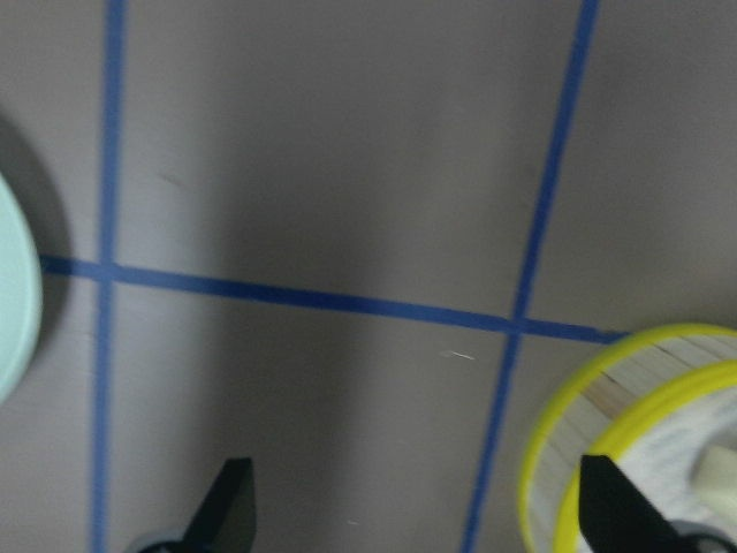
Is the point at x=534, y=113 less than 70 cm out from the lens?
A. Yes
B. No
=> A
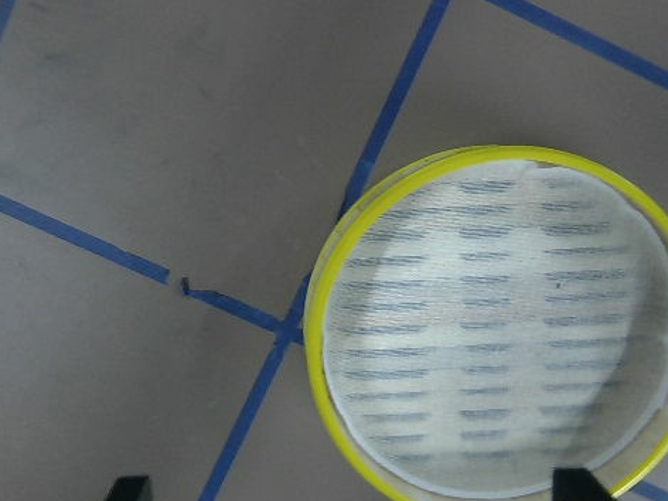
Is the point at x=648, y=341 less than 100 cm out from the lens?
A. No
B. Yes
=> B
